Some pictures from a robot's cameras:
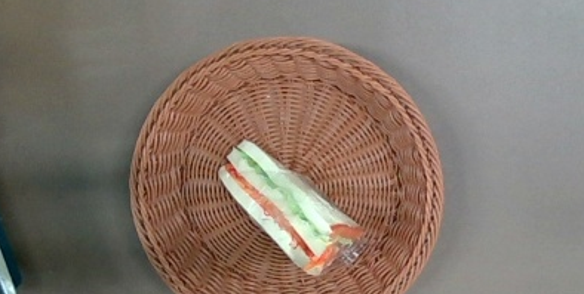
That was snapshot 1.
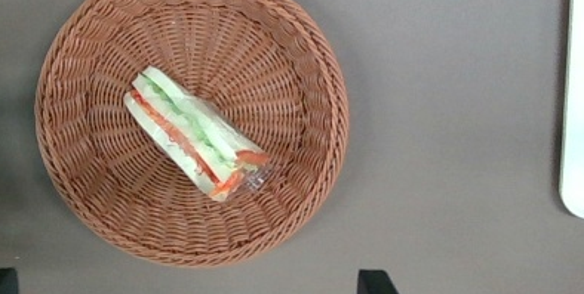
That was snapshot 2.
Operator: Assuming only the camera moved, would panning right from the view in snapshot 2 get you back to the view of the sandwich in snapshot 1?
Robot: no
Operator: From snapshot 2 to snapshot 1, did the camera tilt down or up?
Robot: up
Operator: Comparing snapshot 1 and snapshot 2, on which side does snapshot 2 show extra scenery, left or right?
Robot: right
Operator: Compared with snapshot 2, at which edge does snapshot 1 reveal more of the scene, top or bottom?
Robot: top
